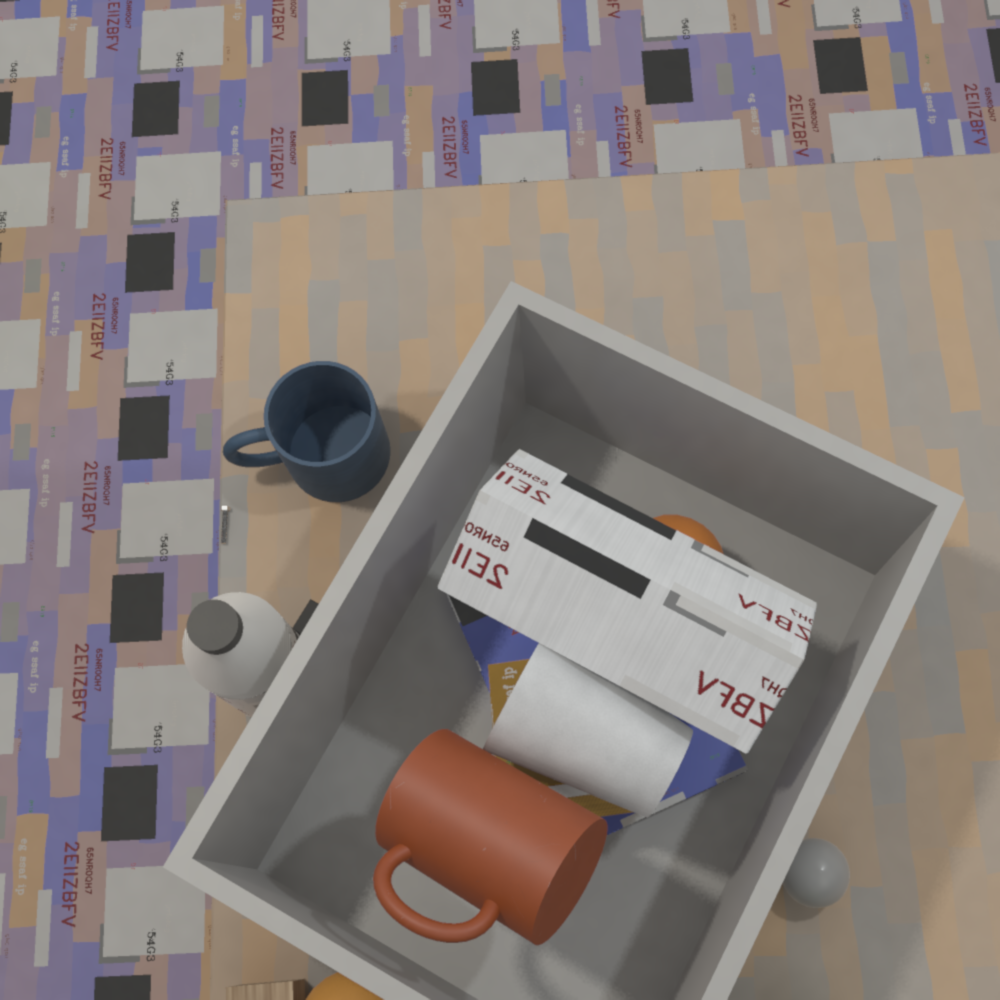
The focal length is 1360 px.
quick q: the mug at (x=320, y=430) farther from cam than the box at (x=630, y=599)?
1. No 2. Yes
2.

need distance the ball at (x=817, y=874) to the mug at (x=320, y=430)
1. 738 mm 2. 460 mm 3. 179 mm 4. 287 mm
2.

Distance of the ball at (x=817, y=874) from the lens?
1. 3836 mm 2. 852 mm 3. 402 mm 4. 1808 mm
2.

I'd like the distance from the camera to the spot at (x=763, y=59).
1. 2134 mm 2. 1133 mm 3. 601 mm 4. 319 mm
1.

What is the distance between the camera and the spot at (x=412, y=198)?
1. 1486 mm 2. 1055 mm
2.

What depth would a depth sensor at the camera report for the spot at (x=517, y=976)?
1. 1292 mm 2. 880 mm
2.

Estimate the camera's range to the spot at (x=899, y=468).
1. 796 mm 2. 1409 mm
1.

The spot at (x=208, y=865) or the spot at (x=167, y=86): which one is nearer the camera?
1. the spot at (x=208, y=865) 2. the spot at (x=167, y=86)
1.

